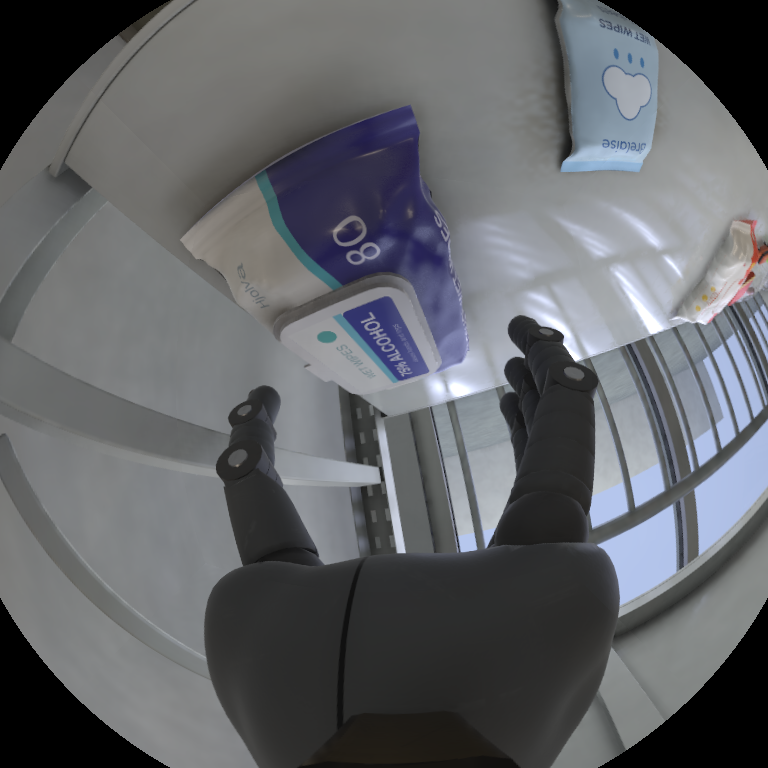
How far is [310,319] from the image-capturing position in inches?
4.06

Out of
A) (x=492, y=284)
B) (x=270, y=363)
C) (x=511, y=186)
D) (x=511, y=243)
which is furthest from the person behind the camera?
(x=270, y=363)

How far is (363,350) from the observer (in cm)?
13.1

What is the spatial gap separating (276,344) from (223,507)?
303mm

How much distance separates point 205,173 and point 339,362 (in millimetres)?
114

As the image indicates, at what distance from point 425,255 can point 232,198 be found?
7.9 centimetres

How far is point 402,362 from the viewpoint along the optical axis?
148 mm

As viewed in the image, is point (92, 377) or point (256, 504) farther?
point (92, 377)

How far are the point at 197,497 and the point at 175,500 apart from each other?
1.18 inches

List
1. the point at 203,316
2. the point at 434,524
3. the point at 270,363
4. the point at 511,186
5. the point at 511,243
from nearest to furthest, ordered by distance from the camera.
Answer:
the point at 511,186
the point at 511,243
the point at 203,316
the point at 270,363
the point at 434,524

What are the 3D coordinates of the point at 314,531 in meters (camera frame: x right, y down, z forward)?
(-0.119, 0.253, 0.395)

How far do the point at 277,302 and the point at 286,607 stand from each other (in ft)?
0.33

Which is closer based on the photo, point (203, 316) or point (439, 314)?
point (439, 314)

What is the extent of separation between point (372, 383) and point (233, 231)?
11.7 cm

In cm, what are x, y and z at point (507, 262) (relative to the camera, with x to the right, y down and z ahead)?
(7.7, -7.6, 14.2)

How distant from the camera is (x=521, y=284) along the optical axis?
0.529 ft

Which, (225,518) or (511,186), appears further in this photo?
(225,518)

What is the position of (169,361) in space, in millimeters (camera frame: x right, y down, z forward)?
(-248, -26, 236)

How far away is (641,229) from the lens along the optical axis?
0.337ft

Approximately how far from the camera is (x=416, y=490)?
0.57 meters

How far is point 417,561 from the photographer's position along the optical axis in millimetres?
34

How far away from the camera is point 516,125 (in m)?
0.06

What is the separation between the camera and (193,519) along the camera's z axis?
0.21m
